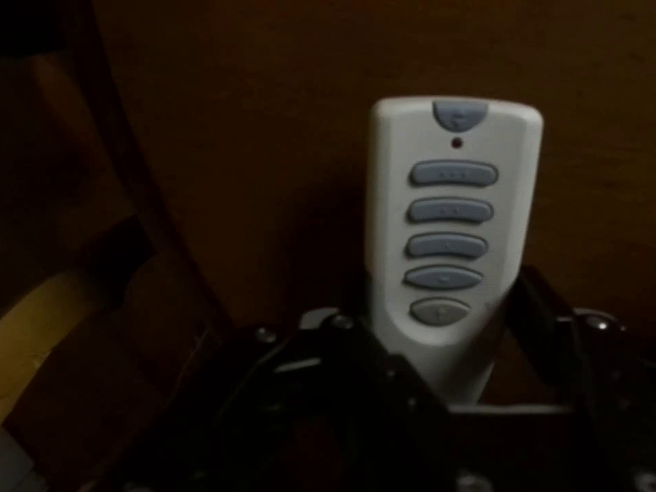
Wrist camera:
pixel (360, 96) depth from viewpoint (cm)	17.4
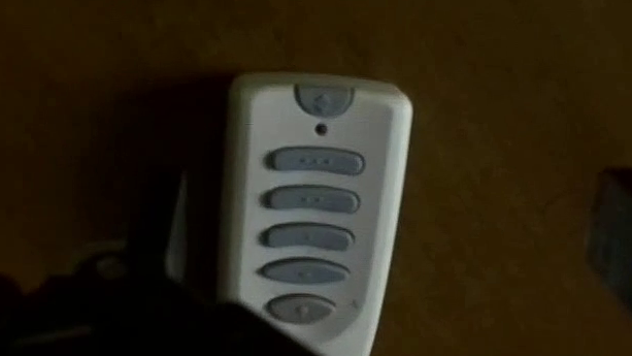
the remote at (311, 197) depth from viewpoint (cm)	21.4
